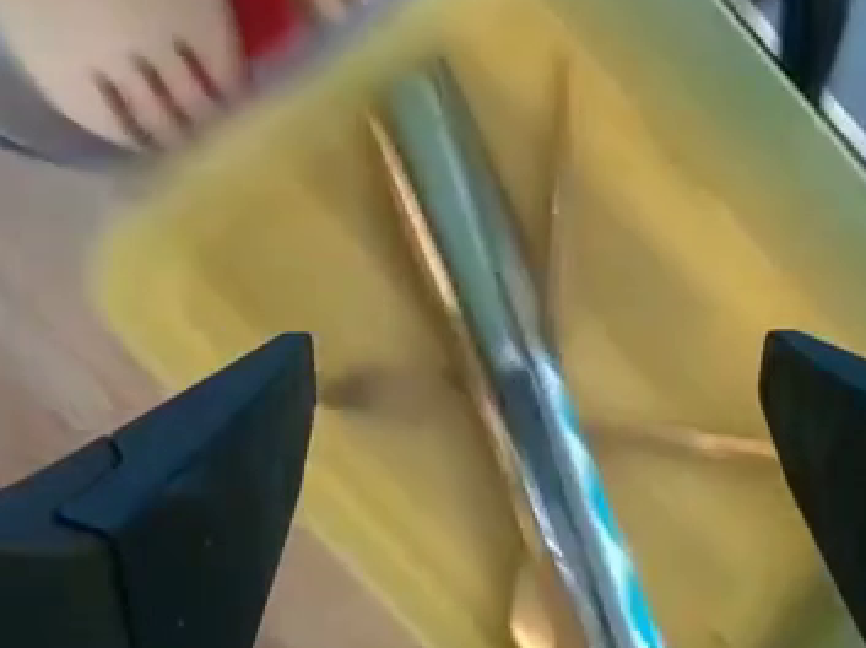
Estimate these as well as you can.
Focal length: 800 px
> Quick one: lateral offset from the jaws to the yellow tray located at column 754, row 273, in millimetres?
94 to the right
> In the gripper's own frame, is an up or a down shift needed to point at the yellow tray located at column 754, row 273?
down
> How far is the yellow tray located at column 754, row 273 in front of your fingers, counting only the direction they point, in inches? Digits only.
7.0
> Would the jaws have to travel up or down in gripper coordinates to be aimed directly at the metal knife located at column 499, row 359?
down
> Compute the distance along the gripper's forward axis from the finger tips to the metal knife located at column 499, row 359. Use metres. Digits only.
0.141
